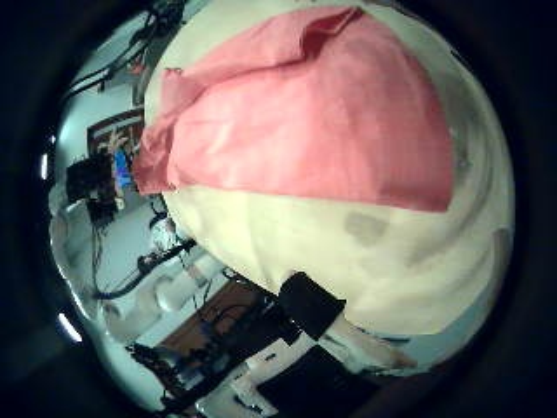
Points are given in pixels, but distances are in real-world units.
Q: need distance pixel (357, 242) to pixel (176, 115)
No need to be exact.
A: 352mm
Q: need distance pixel (197, 171) to pixel (225, 169)
No need to be exact.
A: 69mm
Q: need distance pixel (362, 168) to pixel (241, 168)
No need to be exact.
A: 134mm
Q: Depth reading at pixel (362, 168)? No need to be exact.
A: 88mm
Q: Find the depth of pixel (197, 171). No need to be exact.
A: 203mm
